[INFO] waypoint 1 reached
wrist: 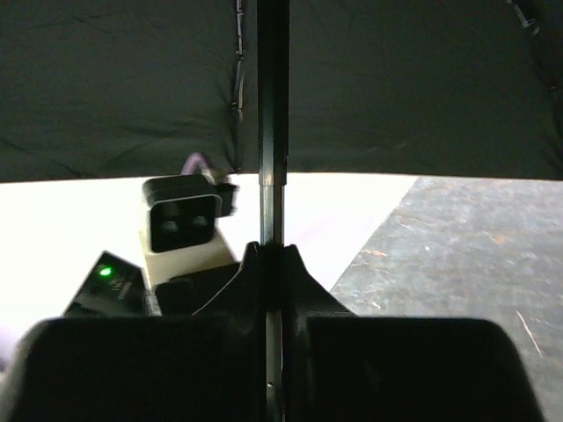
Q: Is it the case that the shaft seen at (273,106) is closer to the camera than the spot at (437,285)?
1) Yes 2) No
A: 1
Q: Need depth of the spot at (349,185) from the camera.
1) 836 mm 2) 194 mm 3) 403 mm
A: 1
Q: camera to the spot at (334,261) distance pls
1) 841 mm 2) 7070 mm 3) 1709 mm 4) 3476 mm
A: 1
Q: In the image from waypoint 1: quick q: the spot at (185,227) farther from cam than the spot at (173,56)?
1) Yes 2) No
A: 2
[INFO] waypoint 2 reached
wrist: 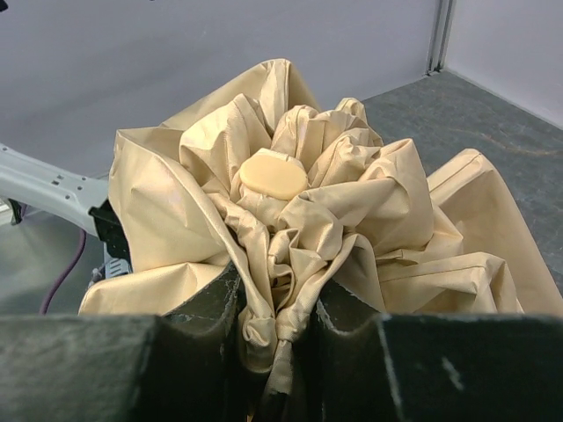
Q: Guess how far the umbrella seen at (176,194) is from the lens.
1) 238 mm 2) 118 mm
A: 2
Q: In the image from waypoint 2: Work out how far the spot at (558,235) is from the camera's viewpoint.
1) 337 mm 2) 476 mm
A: 2
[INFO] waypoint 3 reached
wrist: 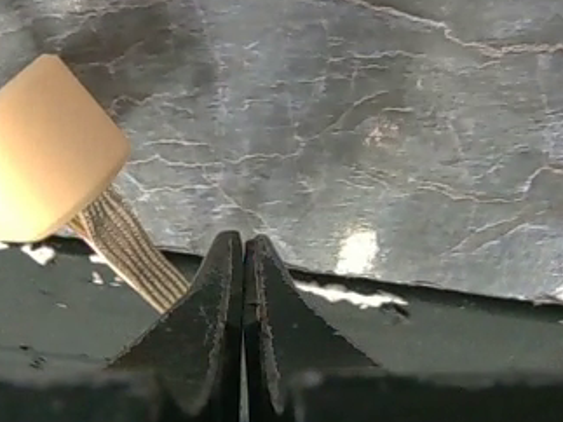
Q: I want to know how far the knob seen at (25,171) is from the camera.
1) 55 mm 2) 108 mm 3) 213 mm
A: 2
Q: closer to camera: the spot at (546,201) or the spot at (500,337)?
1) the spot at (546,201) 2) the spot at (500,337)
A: 1
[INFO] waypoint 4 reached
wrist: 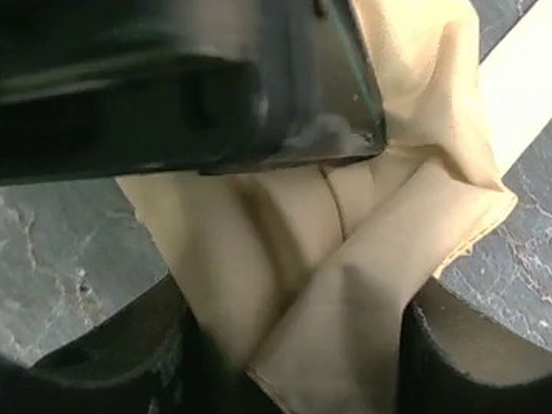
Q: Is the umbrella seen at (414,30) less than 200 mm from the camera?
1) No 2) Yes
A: 2
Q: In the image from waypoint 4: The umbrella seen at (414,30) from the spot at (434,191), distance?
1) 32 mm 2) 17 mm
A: 1
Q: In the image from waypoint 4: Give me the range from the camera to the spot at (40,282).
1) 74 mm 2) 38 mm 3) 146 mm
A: 3
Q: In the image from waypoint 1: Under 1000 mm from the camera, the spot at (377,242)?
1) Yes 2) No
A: 1
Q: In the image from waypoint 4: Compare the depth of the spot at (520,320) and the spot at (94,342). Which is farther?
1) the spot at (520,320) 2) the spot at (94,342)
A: 1
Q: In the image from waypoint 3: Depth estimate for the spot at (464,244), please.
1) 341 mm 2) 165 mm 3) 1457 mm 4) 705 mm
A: 2
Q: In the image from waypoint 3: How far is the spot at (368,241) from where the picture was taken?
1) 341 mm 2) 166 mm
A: 2
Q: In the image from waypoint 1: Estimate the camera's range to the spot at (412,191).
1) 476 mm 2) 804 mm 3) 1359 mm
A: 2
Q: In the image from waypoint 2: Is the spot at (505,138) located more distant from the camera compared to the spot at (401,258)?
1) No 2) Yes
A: 2
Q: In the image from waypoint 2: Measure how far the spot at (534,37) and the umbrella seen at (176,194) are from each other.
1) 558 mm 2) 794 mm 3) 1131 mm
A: 2
